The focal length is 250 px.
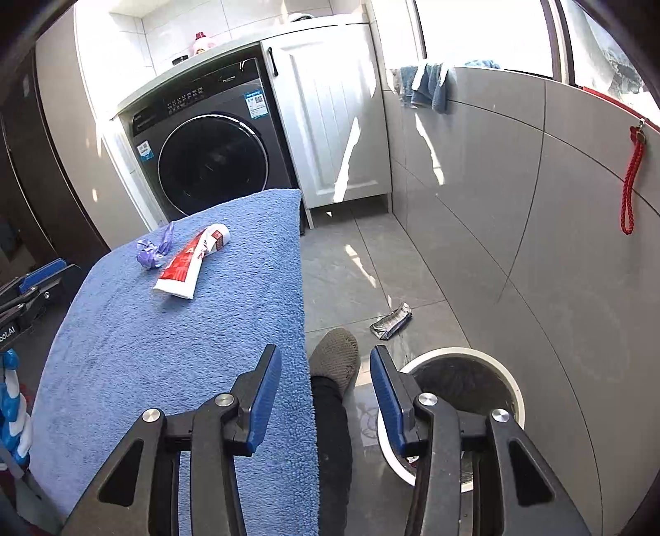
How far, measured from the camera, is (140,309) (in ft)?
1.010

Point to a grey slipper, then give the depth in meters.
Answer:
(335, 356), 0.630 meters

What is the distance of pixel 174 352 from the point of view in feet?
0.790

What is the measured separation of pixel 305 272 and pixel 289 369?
794 millimetres

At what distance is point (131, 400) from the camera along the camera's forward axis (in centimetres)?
20.3

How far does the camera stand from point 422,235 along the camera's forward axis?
34.50 inches

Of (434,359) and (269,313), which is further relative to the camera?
(434,359)

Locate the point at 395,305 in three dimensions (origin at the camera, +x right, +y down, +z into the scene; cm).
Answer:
(23.1, 5.9, 80.7)

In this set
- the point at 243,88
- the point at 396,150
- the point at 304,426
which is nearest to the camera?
the point at 304,426

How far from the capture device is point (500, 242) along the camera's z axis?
16.40 inches

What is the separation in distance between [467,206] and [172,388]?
644 millimetres

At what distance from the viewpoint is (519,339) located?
0.401 m

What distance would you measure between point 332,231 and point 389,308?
1.679ft

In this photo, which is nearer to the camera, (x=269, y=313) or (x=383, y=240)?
(x=269, y=313)

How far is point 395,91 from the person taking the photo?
2.127ft

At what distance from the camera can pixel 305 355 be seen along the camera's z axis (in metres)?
0.244

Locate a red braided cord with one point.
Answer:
(630, 181)

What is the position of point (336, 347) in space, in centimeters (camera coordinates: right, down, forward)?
(2.9, 15.7, 64.6)

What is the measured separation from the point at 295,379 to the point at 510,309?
464mm
